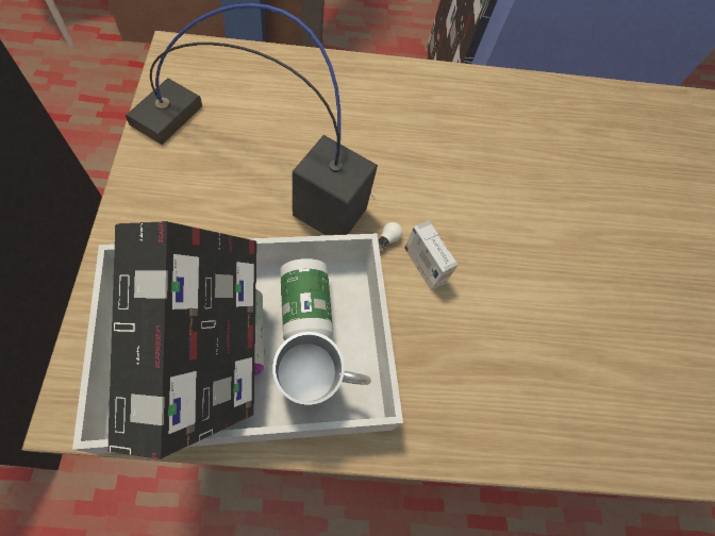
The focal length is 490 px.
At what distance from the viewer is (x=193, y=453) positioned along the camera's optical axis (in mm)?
614

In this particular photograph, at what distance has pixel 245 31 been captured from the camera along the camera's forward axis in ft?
6.05

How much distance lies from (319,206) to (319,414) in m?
0.29

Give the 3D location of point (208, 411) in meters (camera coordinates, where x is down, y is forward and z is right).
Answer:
(0.145, 0.486, -0.152)

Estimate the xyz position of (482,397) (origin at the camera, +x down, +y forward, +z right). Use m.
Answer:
(0.181, 0.691, 0.174)

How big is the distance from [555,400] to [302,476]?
0.95 meters

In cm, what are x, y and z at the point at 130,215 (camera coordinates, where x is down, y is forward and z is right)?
(-8.2, 74.6, -35.6)

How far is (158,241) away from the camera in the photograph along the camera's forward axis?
0.43 meters

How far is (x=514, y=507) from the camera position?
1.46 meters

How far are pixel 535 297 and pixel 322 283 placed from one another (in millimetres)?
338

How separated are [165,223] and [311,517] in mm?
1215

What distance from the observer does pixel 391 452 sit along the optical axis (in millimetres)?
645

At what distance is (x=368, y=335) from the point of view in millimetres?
706

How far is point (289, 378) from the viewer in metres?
0.61

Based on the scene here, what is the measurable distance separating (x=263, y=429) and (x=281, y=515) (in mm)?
965

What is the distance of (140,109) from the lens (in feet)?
2.63

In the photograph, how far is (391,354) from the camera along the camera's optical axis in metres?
0.62

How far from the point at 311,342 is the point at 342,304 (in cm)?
11.8
